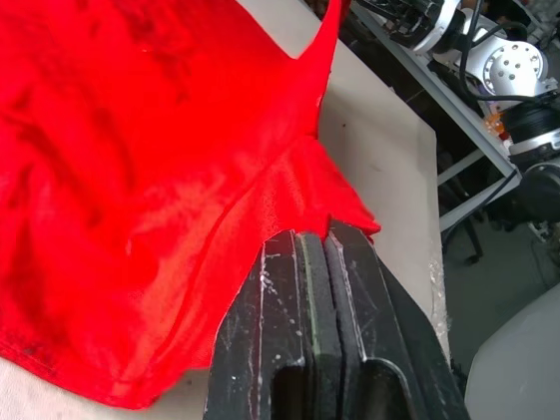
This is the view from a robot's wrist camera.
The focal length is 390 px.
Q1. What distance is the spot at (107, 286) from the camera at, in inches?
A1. About 7.1 in

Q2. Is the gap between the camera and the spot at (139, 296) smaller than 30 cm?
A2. Yep

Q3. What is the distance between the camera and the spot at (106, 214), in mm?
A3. About 201 mm

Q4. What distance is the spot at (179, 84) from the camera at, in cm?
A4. About 29.5 cm

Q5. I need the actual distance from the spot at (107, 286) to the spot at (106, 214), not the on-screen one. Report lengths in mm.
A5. About 40 mm

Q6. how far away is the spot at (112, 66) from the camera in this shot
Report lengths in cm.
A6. About 26.8 cm

